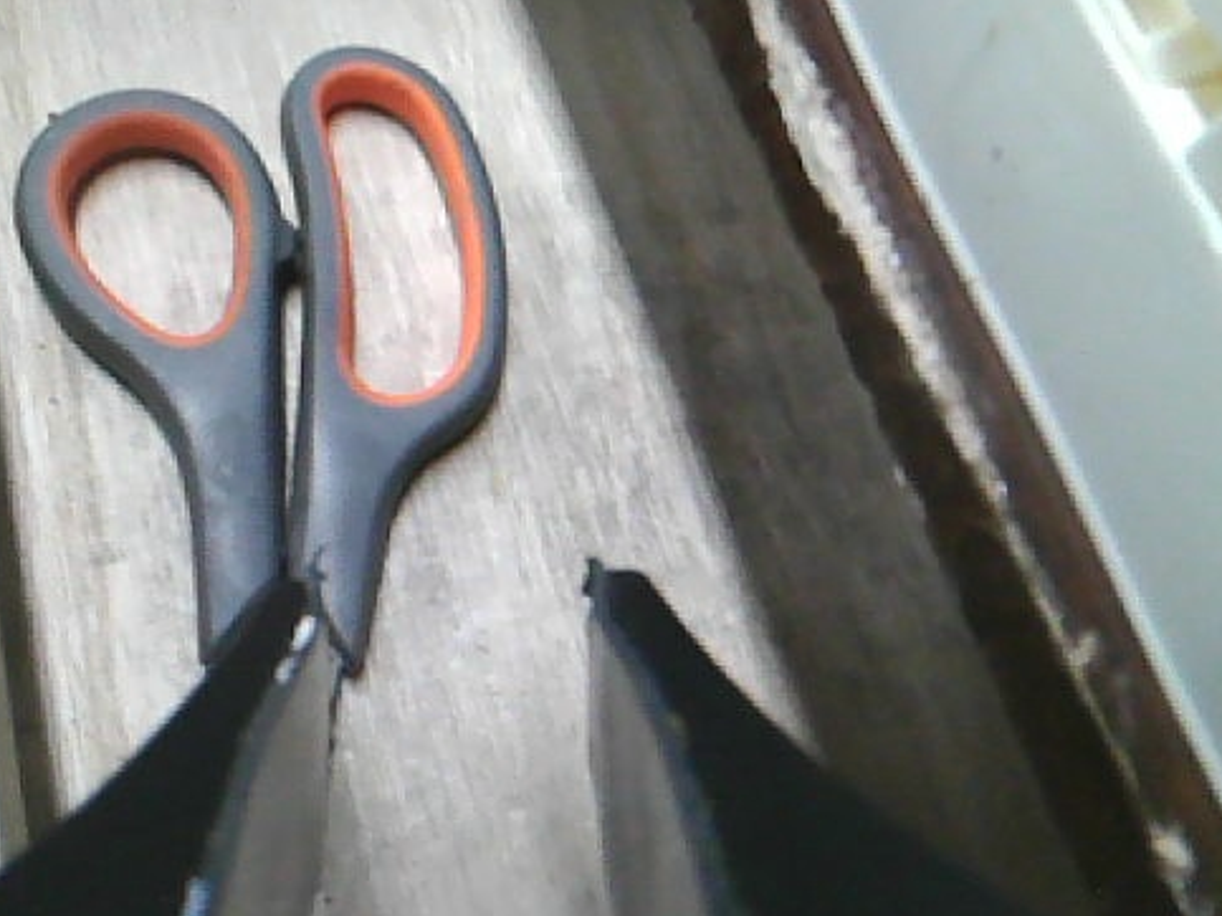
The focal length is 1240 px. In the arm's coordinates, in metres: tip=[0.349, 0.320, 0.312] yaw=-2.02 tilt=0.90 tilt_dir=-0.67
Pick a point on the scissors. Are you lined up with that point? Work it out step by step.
Scissors: pixel (213, 380)
Where the gripper would land if it went straight down: (341, 791)
Error right in the image ≈ -0.024 m
Error up in the image ≈ 0.056 m
Image right, in the arm's axes = (cos(yaw), sin(yaw)) = (cos(-2.02), sin(-2.02)) = (-0.434, -0.901)
Image up, in the arm's axes = (-sin(yaw), cos(yaw)) = (0.901, -0.434)
Move = error right * image right + error up * image up = -0.024 * (-0.434, -0.901) + 0.056 * (0.901, -0.434) = (0.061, -0.003) m
Target = tip + move = (0.349, 0.320) + (0.061, -0.003) = (0.410, 0.317) m
Distance to move = sqrt(0.061^2 + (-0.003)^2) = 0.061 m
Lined up (within 0.02 m)? 0.061 >= 0.02, so no
